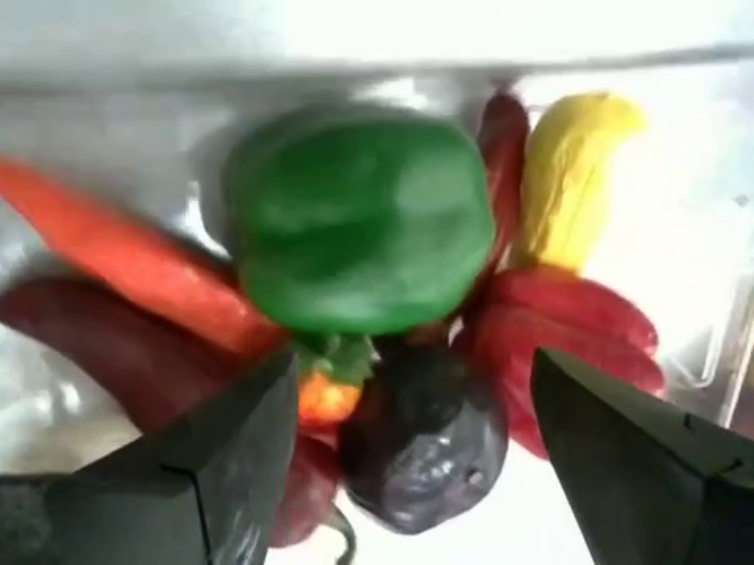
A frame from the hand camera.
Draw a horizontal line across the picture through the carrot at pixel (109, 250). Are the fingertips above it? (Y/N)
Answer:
N.
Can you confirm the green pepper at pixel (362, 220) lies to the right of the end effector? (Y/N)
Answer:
N
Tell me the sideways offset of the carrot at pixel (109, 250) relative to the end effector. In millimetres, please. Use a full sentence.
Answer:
The arm's lateral step to align the jaws with the carrot at pixel (109, 250) is 92 millimetres to the left.
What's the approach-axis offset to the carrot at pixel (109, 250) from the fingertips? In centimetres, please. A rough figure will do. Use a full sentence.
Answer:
Looking down the gripper's axis, the fingertips are behind the carrot at pixel (109, 250) by 6 centimetres.
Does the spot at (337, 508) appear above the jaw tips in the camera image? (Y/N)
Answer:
N.
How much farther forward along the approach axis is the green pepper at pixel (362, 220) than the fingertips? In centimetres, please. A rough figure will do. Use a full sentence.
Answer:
Measured along the approach axis, the fingertips are short of the green pepper at pixel (362, 220) by 6 centimetres.
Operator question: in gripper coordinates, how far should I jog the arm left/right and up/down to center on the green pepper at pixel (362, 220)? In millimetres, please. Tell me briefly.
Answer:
Shift 11 millimetres to the left and 20 millimetres up.
